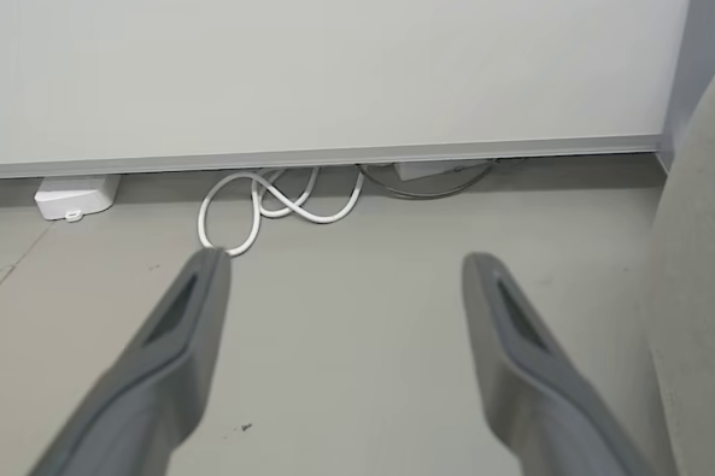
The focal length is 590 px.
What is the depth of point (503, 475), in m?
0.435
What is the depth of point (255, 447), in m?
0.478
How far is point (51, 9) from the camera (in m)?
0.587
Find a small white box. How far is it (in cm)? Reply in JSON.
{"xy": [74, 195], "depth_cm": 75.4}
